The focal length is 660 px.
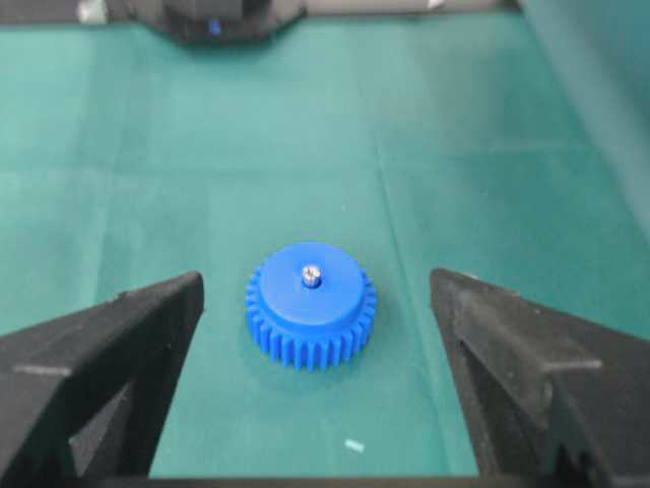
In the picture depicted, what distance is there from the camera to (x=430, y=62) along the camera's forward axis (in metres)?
0.667

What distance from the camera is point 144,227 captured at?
0.516 metres

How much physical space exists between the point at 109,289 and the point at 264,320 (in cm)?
12.3

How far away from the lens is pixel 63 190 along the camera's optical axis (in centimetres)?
53.6

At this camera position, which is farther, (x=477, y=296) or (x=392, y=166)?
(x=392, y=166)

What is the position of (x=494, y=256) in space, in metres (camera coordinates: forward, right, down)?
(0.513, 0.134, 0.002)

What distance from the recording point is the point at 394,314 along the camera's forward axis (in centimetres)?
47.7

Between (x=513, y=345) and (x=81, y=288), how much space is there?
0.428 m

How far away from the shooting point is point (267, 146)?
0.578m

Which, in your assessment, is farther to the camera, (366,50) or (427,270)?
(366,50)

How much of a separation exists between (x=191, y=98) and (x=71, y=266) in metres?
0.211

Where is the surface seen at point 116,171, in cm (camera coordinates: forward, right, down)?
(55.3, -17.1, -6.9)

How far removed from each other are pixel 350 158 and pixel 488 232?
13.4 centimetres

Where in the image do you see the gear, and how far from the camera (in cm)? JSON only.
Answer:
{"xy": [311, 305], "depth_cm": 43.3}

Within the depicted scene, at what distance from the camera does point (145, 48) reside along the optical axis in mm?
664

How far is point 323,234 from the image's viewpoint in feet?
1.704

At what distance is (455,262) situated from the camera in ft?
1.664

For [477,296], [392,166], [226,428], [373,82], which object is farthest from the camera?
[373,82]
